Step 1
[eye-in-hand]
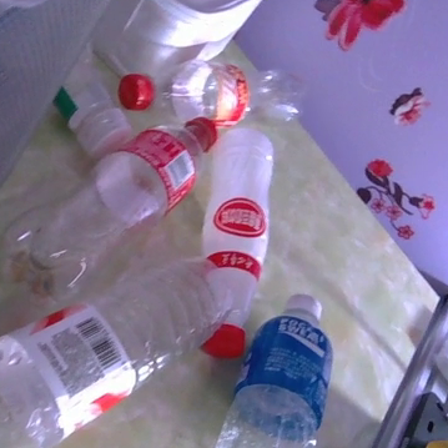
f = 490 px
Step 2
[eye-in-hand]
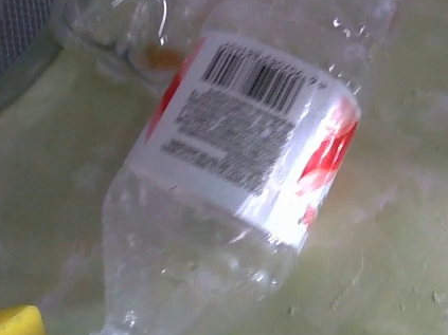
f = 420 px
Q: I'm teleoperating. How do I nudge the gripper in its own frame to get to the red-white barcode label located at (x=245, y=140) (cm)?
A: 0.2cm left, 2.4cm up, 3.6cm forward
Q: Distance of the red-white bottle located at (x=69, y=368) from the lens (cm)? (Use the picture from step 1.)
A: About 24.4cm
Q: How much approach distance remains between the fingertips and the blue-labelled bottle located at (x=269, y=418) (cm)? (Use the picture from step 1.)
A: About 17.4cm
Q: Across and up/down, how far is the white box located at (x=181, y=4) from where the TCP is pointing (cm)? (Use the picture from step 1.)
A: 0.2cm right, 7.5cm up
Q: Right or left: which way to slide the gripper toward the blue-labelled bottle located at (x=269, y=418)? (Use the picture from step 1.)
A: Right
